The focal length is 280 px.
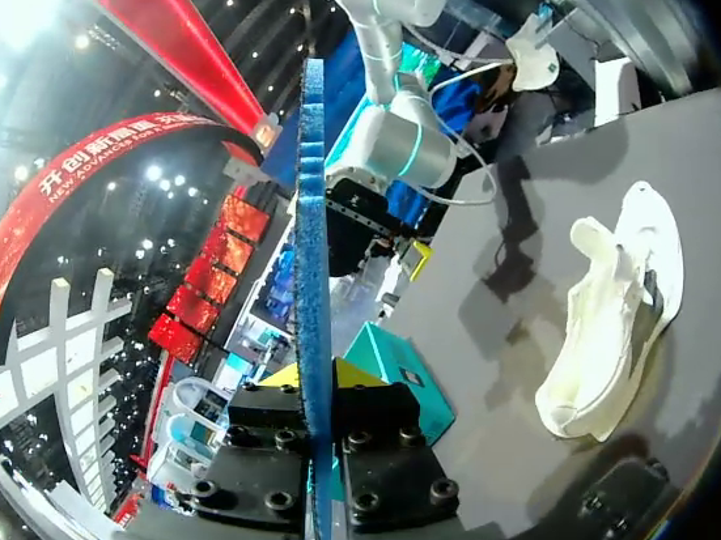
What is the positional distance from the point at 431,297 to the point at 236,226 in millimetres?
6838

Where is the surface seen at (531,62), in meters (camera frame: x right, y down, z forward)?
(1.307, -1.472, 1.288)

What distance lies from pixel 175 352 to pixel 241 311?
2411 millimetres

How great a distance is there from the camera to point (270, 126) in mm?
6104

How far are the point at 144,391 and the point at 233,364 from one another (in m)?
3.597

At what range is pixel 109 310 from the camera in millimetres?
4146

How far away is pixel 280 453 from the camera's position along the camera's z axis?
6.7cm

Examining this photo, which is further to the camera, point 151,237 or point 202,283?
point 202,283

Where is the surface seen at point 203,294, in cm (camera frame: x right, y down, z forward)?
(-414.0, 70.5, 650.6)

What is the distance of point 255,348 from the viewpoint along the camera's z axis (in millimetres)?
6674

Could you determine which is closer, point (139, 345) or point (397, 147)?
point (397, 147)

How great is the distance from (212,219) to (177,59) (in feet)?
15.454

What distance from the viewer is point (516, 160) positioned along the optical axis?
630 millimetres

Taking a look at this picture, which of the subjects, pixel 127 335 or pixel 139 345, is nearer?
pixel 127 335

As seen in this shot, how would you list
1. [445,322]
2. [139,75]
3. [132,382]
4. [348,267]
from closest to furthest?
[348,267]
[445,322]
[139,75]
[132,382]

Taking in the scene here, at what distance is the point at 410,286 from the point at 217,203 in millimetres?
7054

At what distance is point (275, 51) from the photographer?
16.033 ft

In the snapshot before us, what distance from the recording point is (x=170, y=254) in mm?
5941

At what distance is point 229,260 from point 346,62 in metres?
5.846

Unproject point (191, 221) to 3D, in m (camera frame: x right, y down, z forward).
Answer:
(-4.294, -1.212, 6.069)

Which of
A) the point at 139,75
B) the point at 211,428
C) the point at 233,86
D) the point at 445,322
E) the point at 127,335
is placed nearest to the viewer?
the point at 445,322

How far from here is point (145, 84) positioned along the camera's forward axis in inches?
114.59

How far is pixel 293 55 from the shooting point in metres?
5.483
